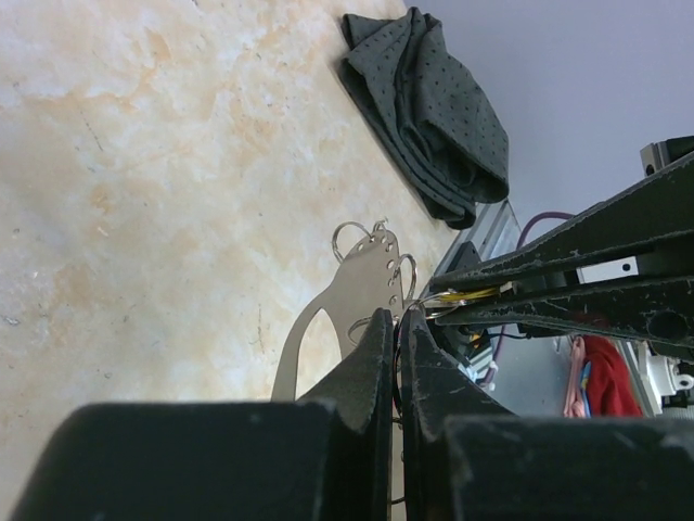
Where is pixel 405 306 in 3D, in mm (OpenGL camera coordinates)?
(22, -17, -176)

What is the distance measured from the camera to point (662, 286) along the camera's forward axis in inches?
4.23

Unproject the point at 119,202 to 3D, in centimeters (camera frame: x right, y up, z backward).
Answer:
(-12.0, 3.1, -26.2)

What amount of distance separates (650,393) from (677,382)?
10.0cm

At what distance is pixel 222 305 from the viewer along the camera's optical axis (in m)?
0.296

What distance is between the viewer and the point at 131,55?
0.288 meters

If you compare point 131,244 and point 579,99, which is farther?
point 579,99

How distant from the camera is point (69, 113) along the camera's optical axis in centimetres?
25.3

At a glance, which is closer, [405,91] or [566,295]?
[566,295]

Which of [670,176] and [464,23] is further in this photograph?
[464,23]

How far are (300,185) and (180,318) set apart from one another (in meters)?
0.149

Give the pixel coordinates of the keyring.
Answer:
[349,293]

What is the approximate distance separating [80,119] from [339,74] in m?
0.261

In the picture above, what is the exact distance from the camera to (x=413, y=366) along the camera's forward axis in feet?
0.318

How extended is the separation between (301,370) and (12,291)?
0.571ft

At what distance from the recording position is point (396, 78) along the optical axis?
516 mm

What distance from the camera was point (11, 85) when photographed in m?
0.236

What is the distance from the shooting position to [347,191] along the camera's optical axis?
0.422m
